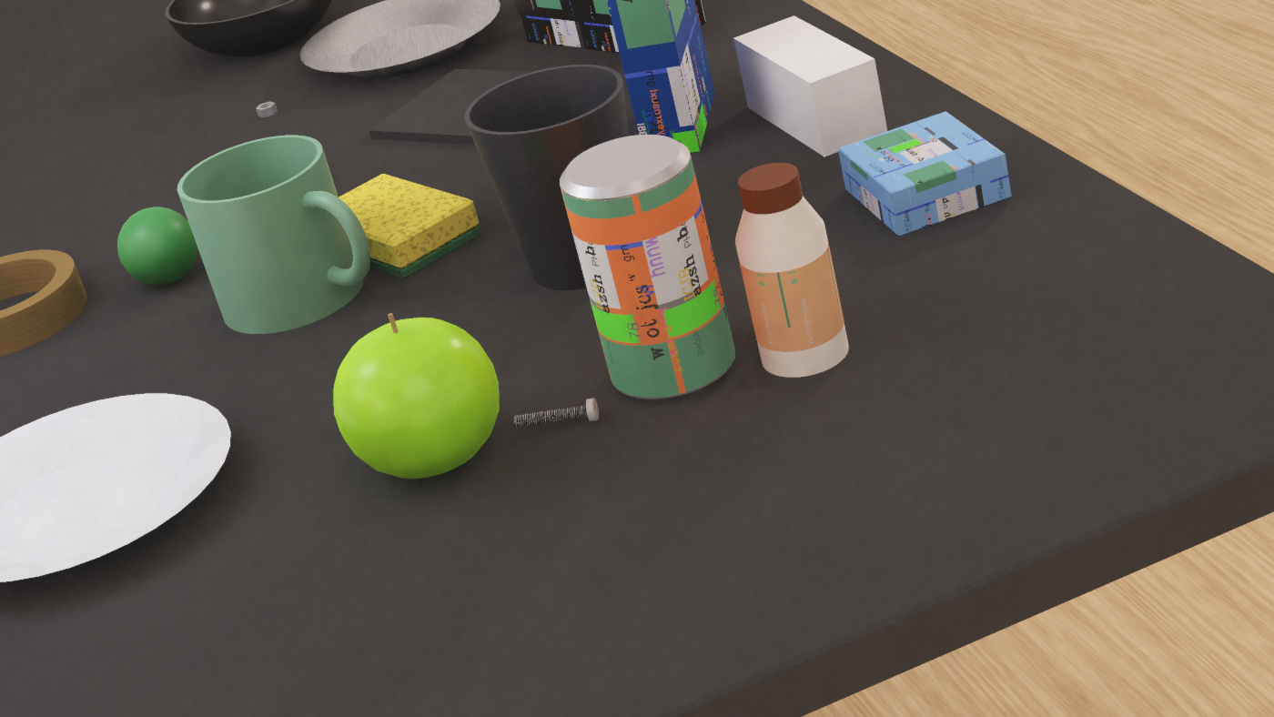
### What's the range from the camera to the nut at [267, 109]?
It's 155.8 centimetres away.

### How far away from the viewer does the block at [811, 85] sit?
Depth: 126.0 centimetres.

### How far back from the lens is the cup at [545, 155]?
I'd estimate 114.8 centimetres.

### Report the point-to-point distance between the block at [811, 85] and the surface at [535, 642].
Estimated: 47.3 centimetres.

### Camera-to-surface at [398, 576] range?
Estimated at 98.4 centimetres.

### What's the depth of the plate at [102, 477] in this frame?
The camera is 112.4 centimetres from the plate at [102, 477].

